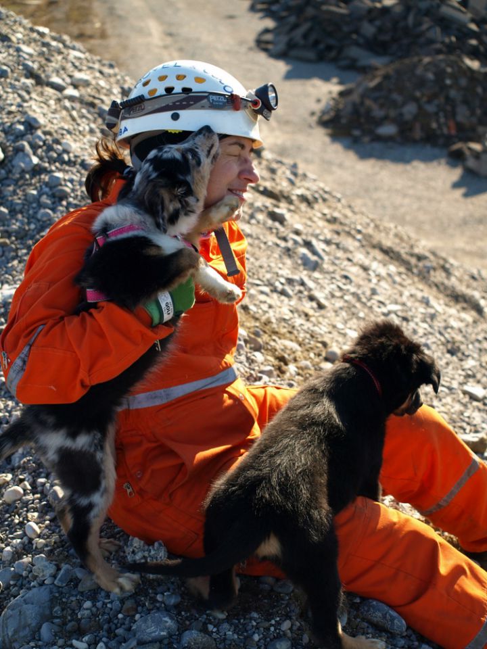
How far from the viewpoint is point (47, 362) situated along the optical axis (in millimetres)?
2748

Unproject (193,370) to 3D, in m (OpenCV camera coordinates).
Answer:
(-0.26, 0.24, 3.42)

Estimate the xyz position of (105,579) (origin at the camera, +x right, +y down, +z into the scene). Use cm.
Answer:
(-67, 125, 321)

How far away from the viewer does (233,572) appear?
3064 mm

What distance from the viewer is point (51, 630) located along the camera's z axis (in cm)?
308

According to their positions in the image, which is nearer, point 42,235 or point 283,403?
point 283,403

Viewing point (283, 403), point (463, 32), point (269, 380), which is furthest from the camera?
point (463, 32)

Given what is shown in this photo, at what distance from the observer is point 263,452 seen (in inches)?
125

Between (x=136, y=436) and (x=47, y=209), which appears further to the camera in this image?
(x=47, y=209)

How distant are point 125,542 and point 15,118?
4506 mm

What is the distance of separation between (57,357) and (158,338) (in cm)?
46

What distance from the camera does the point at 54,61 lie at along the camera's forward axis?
7891 millimetres

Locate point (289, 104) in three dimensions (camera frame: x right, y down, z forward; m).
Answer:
(1.11, -5.29, 15.77)

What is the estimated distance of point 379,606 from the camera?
3250 millimetres

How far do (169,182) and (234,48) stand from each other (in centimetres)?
1712

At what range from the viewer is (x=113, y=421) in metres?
3.21

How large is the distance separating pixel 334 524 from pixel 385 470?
79 cm

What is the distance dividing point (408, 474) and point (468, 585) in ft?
2.42

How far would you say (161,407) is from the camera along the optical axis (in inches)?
131

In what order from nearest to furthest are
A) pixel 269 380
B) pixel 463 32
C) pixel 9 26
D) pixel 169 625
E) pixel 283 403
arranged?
1. pixel 169 625
2. pixel 283 403
3. pixel 269 380
4. pixel 9 26
5. pixel 463 32

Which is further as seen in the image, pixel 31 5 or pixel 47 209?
pixel 31 5

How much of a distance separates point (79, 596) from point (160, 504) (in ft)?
2.00

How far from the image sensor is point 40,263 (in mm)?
3051
